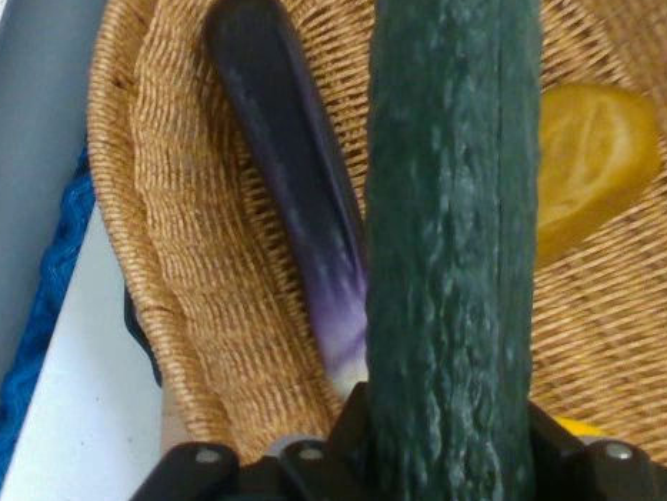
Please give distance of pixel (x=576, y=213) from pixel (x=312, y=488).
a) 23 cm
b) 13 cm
a
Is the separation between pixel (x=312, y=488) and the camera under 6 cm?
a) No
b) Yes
a
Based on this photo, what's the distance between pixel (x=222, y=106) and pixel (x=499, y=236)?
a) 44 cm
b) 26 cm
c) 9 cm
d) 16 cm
b
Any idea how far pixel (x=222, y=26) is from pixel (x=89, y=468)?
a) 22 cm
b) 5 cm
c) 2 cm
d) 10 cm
a
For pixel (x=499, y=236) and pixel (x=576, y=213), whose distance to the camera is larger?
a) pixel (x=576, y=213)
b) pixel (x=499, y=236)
a
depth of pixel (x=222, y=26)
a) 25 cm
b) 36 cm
b
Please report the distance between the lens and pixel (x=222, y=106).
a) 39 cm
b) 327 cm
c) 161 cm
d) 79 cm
a
